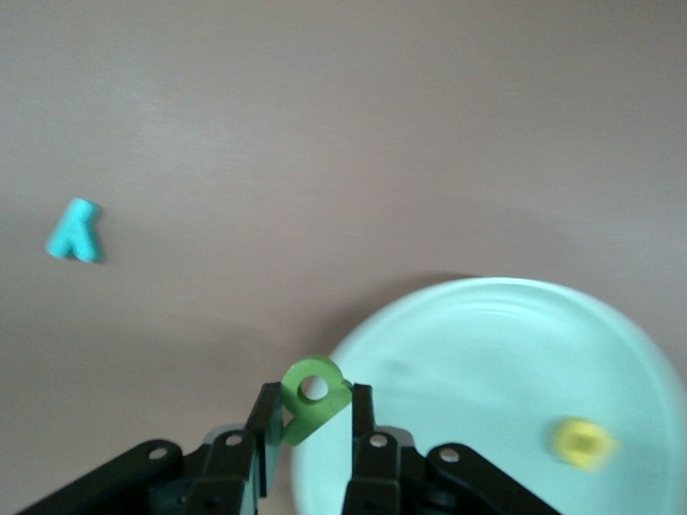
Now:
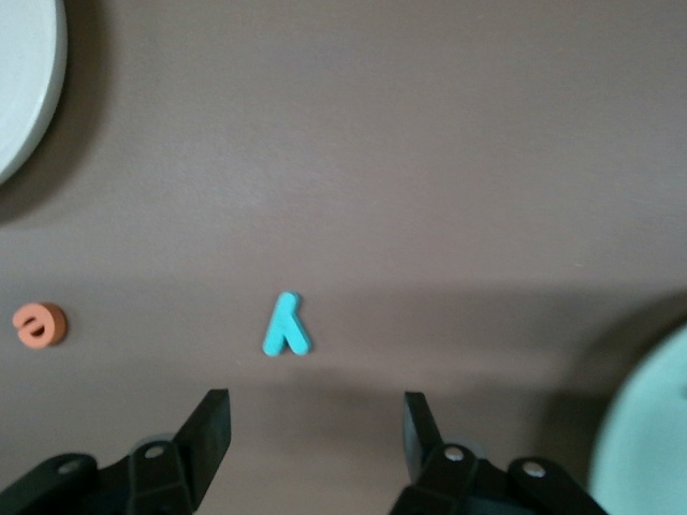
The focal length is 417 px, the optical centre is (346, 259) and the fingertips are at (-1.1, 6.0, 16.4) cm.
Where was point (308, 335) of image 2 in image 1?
[101, 246]
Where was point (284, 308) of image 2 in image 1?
[77, 214]
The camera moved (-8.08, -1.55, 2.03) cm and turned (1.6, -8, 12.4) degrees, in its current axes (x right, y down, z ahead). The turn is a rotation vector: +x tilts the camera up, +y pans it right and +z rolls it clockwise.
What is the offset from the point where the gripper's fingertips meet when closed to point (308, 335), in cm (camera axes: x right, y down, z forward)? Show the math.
Same point in image 1: (101, 246)
Lens distortion: small
Without the rotation = (101, 246) rotated by (-1.6, 8, -12.4) degrees = (177, 301)
Parallax in x = 177 - 308 = -131 px
Pixels from centre = 177 - 346 = -169 px
Depth = (focal length * move right - pixels from centre * move ahead) / parallax = (417 * (-8.08) - (-169) * 2.03) / (-131) = (-3369.36 - (-343.07)) / (-131) = -3026.29 / (-131) = 23.1 cm
Right of the camera = (x - centre x) * depth / focal length = (308 - 346) * 23.1 / 417 = -2.1 cm
Down from the camera = (y - centre y) * depth / focal length = (335 - 259) * 23.1 / 417 = 4.2 cm
From the fingertips = (right, down, depth) - fingertips = (-2.1, 4.2, 23.1) - (-1.1, 6.0, 16.4) = (-1.0, -1.8, 6.7) cm
Would the fingertips close on that exact spot? no
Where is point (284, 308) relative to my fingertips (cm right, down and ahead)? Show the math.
Same point in image 1: (77, 214)
Lens distortion: small
Without the rotation = (77, 214) rotated by (-1.6, 8, -12.4) degrees = (151, 277)
Parallax in x = 151 - 284 = -133 px
Pixels from centre = 151 - 346 = -195 px
Depth = (focal length * move right - pixels from centre * move ahead) / parallax = (417 * (-8.08) - (-195) * 2.03) / (-133) = (-3369.36 - (-395.85)) / (-133) = -2973.51 / (-133) = 22.4 cm
Right of the camera = (x - centre x) * depth / focal length = (284 - 346) * 22.4 / 417 = -3.3 cm
Down from the camera = (y - centre y) * depth / focal length = (308 - 259) * 22.4 / 417 = 2.6 cm
From the fingertips = (right, down, depth) - fingertips = (-3.3, 2.6, 22.4) - (-1.1, 6.0, 16.4) = (-2.2, -3.4, 6.0) cm
Would the fingertips close on that exact spot? no
